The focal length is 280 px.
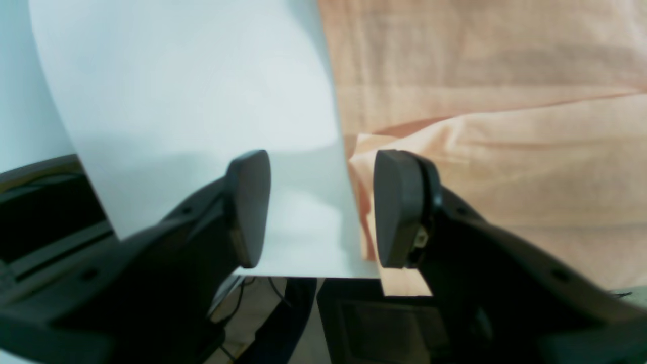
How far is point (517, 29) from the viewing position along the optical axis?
12.6 cm

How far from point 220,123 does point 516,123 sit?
0.617 feet

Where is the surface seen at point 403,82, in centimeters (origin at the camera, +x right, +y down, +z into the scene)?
(4.1, -5.6, 15.0)

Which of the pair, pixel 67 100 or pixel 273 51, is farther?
pixel 67 100

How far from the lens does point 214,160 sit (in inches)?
8.64

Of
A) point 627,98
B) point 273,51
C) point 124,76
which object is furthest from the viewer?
point 124,76

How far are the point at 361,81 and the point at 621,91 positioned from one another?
0.391 ft

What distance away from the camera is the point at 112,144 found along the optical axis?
0.841 ft

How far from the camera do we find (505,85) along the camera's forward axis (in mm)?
134

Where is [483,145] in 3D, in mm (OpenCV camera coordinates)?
(83, -21, 147)

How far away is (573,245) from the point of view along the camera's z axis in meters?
0.149

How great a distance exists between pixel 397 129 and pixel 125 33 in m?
0.223

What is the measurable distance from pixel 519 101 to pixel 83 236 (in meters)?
1.022

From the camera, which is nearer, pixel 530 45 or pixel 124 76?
pixel 530 45

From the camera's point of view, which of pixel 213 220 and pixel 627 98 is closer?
pixel 213 220

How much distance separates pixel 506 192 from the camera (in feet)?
0.497

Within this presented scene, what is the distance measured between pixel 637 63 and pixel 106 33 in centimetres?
33.7

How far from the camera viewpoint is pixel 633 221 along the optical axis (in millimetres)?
135

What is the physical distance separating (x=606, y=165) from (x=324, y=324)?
632 mm

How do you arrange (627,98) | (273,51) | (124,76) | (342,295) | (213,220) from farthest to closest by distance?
(342,295) → (124,76) → (273,51) → (627,98) → (213,220)

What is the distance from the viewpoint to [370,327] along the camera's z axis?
0.594m

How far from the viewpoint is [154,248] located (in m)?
0.062

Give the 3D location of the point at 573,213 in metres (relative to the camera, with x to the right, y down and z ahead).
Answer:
(0.129, 0.015, 0.143)
